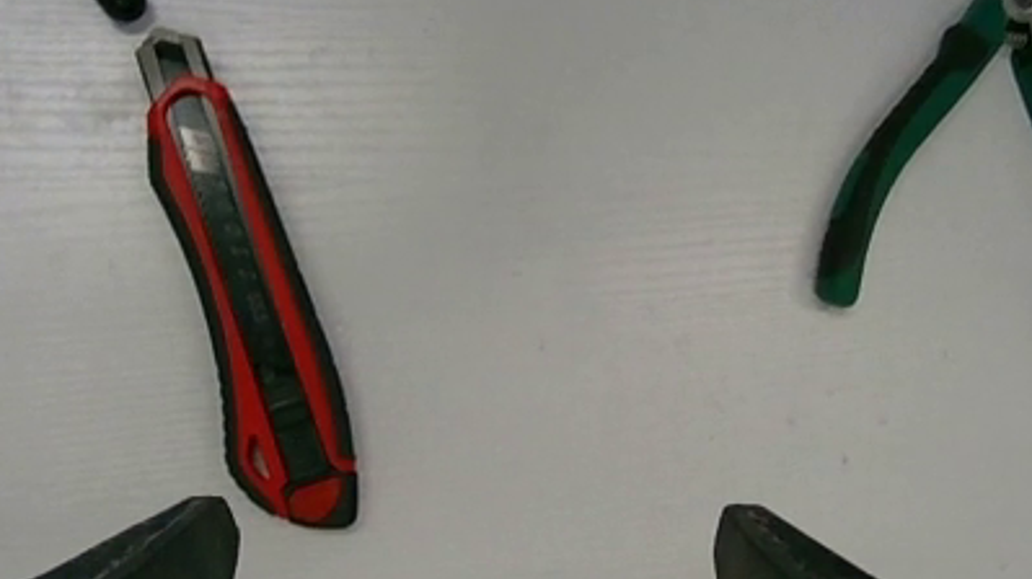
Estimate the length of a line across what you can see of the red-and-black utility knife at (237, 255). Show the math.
Actual size: about 15.5 cm
Edge pixels: (178, 35), (311, 526)
Size in the image = sqrt((311 - 178)^2 + (526 - 35)^2) = 509 px
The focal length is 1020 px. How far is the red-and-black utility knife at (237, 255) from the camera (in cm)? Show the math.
Distance from the camera = focal length * actual size / size in the image = 1020 * 15.5 / 509 = 31.1 cm
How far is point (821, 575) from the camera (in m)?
0.110
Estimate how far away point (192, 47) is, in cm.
30.4
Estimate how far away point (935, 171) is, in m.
0.361
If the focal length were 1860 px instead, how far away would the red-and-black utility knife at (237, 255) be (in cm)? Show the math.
Distance from the camera = focal length * actual size / size in the image = 1860 * 15.5 / 509 = 56.6 cm
